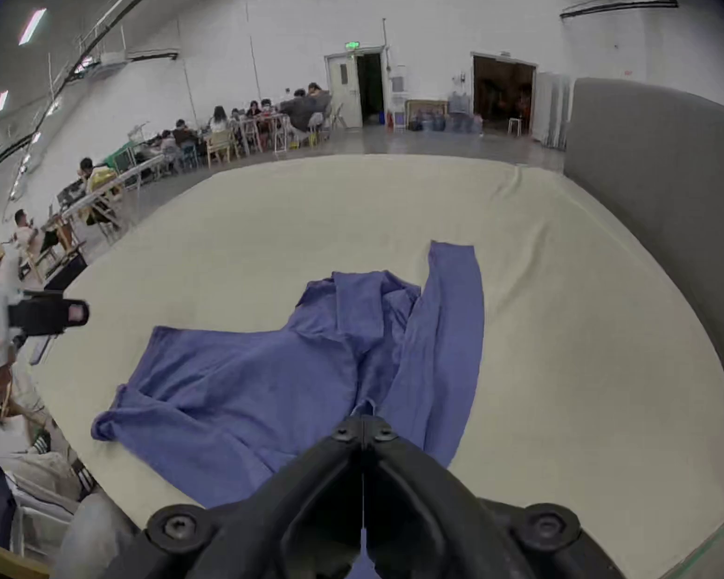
Which sits further from the lens, the point at (181, 168) or the point at (551, 299)?

The point at (181, 168)

Which sits further from the lens, the point at (412, 99) or the point at (545, 233)?

The point at (412, 99)

Which sits further from the lens, the point at (333, 211) or the point at (140, 389)?

The point at (333, 211)

Would the point at (170, 154) be more than 3 m from the camera in this shot? Write 1 for yes and 0 for no.

1

